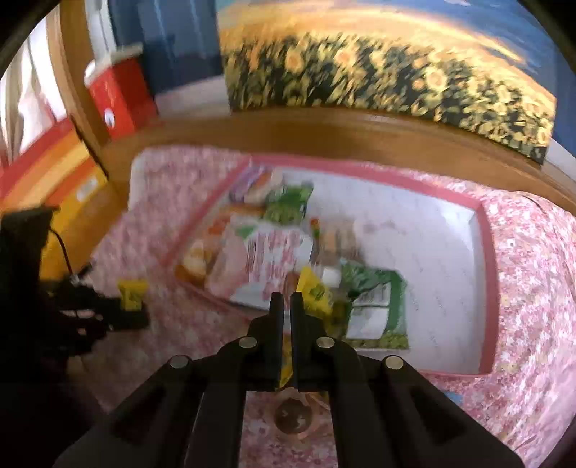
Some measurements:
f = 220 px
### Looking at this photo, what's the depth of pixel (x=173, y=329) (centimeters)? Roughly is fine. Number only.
16

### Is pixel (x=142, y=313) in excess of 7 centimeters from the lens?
Yes.

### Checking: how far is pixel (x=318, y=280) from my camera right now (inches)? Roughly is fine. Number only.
6

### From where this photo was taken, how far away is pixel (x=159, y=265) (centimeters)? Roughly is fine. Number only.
21

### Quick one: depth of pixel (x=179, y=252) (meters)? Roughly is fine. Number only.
0.19

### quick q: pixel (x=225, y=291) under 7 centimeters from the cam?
No.

